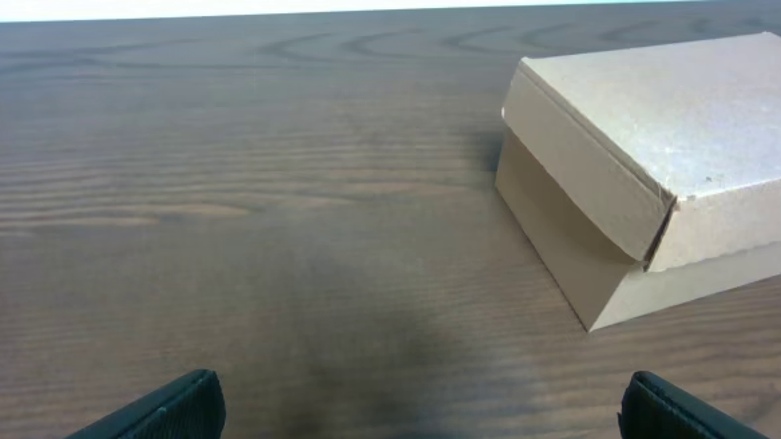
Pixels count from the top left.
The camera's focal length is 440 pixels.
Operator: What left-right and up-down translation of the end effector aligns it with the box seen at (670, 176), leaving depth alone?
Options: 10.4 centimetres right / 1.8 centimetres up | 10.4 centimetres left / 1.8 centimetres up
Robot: 10.4 centimetres right / 1.8 centimetres up
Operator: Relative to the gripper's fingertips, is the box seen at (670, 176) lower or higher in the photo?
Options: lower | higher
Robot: higher
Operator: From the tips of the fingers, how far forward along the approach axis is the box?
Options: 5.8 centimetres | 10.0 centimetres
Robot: 10.0 centimetres
